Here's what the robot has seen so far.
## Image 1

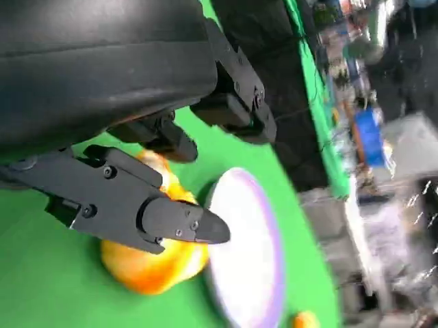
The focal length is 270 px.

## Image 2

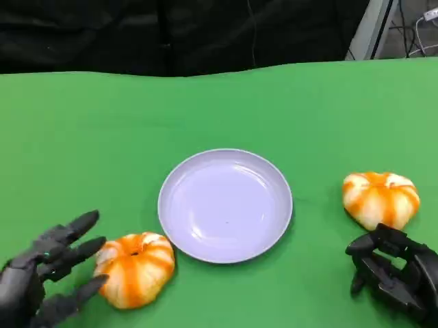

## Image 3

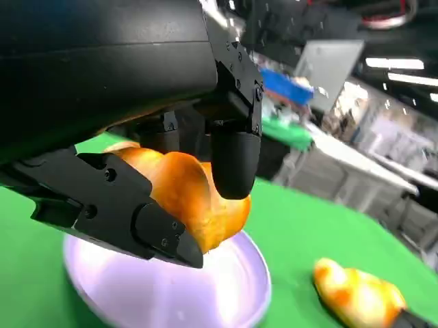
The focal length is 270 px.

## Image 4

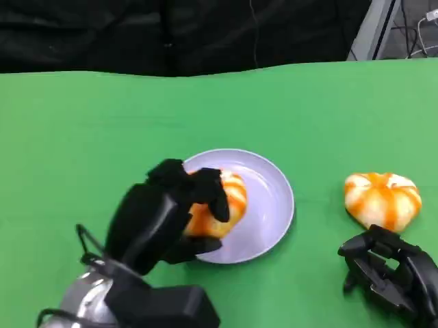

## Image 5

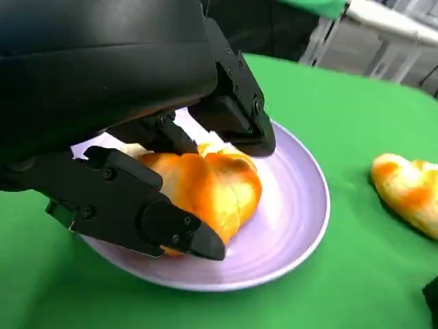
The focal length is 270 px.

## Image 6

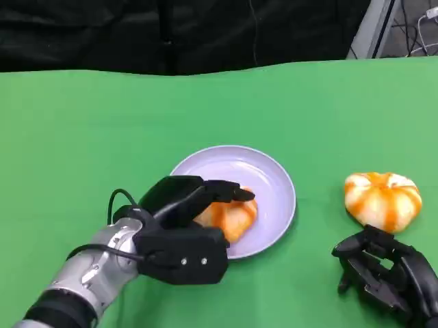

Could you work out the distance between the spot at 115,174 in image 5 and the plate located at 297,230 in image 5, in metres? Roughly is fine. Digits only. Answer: 0.15
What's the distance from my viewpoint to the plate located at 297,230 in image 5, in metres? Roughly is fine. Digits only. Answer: 0.20
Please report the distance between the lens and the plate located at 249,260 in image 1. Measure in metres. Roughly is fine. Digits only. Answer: 0.36
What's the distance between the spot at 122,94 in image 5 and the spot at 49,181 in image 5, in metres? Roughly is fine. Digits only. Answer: 0.03
